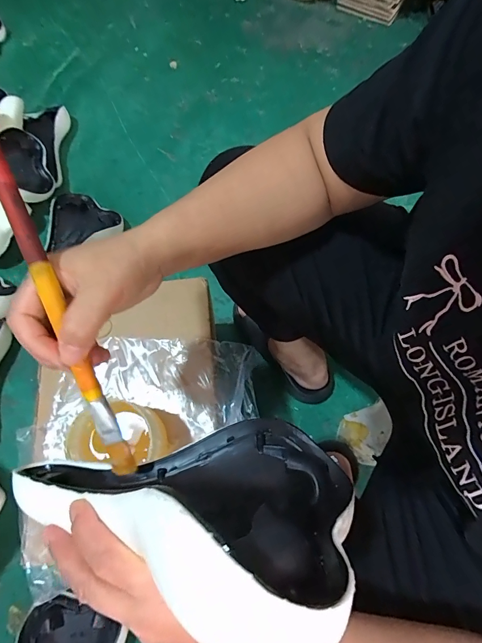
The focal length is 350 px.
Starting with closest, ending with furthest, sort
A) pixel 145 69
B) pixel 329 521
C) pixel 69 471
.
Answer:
pixel 329 521 < pixel 69 471 < pixel 145 69

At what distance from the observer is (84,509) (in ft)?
0.776

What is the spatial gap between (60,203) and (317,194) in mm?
686

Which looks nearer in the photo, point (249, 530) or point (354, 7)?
point (249, 530)

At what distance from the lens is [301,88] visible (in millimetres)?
1027

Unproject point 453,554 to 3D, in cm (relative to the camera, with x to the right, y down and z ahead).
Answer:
(18.9, 20.7, 32.9)

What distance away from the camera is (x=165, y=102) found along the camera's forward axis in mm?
975

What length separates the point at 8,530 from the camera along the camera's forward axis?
2.103 ft

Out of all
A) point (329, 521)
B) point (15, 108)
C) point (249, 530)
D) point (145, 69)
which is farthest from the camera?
point (145, 69)

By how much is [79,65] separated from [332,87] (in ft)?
2.536

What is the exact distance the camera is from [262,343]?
0.703 meters

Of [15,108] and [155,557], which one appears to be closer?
[155,557]

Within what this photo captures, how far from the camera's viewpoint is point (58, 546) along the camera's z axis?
9.66 inches

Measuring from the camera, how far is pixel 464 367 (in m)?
0.237

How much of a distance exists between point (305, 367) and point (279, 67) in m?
0.934

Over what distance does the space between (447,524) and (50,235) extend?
0.843 meters

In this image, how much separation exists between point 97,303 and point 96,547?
0.153m

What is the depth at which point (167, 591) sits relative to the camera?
176mm

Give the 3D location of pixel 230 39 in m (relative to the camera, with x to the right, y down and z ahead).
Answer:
(-0.033, -0.870, 1.055)

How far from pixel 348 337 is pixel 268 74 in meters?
0.964

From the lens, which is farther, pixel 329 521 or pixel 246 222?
pixel 246 222

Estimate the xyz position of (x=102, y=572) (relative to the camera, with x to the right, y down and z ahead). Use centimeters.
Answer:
(-8.5, 15.3, 21.8)

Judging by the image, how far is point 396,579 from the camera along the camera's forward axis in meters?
0.324
